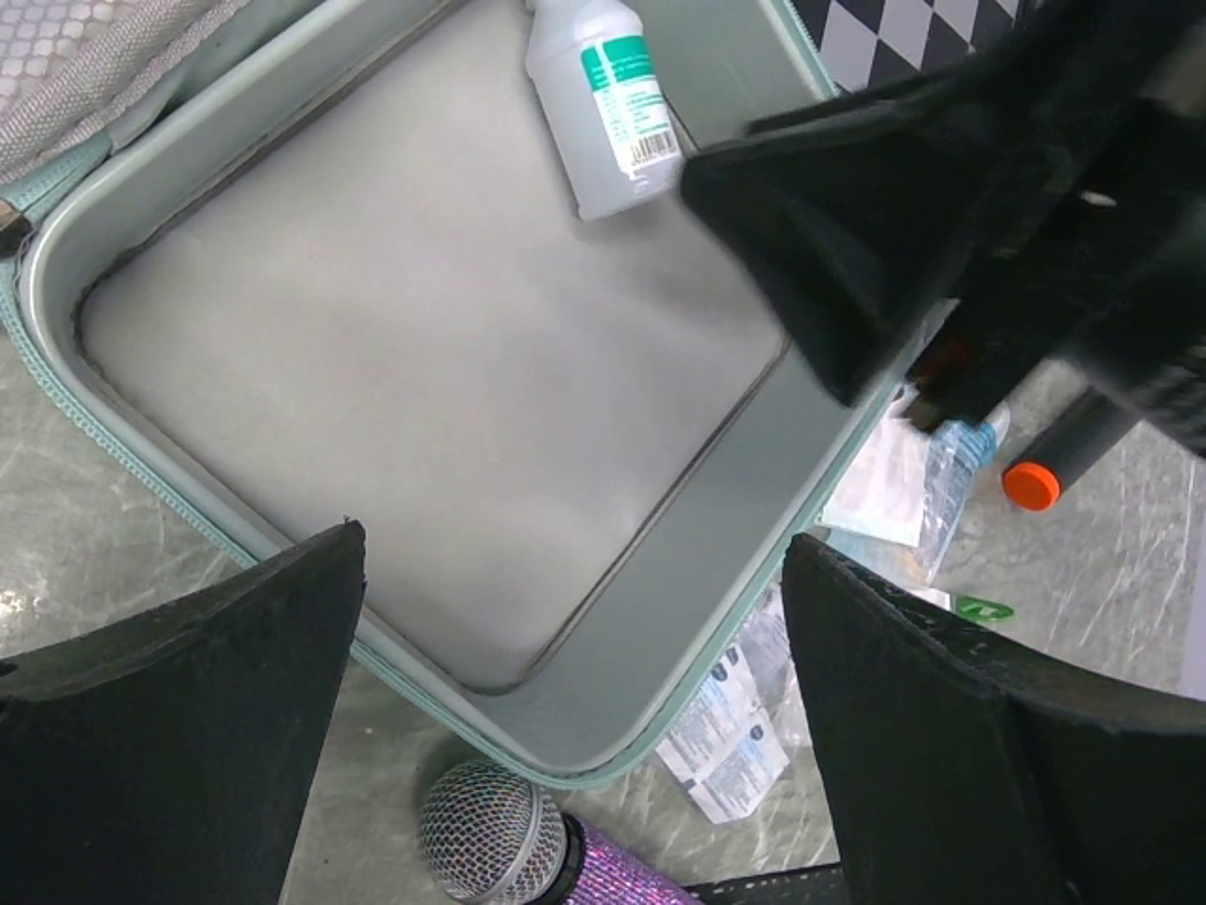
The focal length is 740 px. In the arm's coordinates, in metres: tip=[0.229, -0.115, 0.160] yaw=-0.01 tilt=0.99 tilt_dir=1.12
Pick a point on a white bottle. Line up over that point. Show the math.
White bottle: at (588, 51)
Going straight down, the gripper lands at: (373, 494)
Gap right in the picture: about 0.066 m
Gap up in the picture: about 0.163 m
Picture right, in the arm's axes = (cos(yaw), sin(yaw)) = (cos(-0.01), sin(-0.01)) = (1.000, -0.010)
Picture up, in the arm's axes = (-sin(yaw), cos(yaw)) = (0.010, 1.000)
Move = gap right * picture right + gap up * picture up = 0.066 * (1.000, -0.010) + 0.163 * (0.010, 1.000) = (0.068, 0.162) m
Target = tip + move = (0.229, -0.115) + (0.068, 0.162) = (0.297, 0.047) m
Length of the move = sqrt(0.068^2 + 0.162^2) = 0.176 m
Already lined up (within 0.02 m)? 0.176 >= 0.02, so no
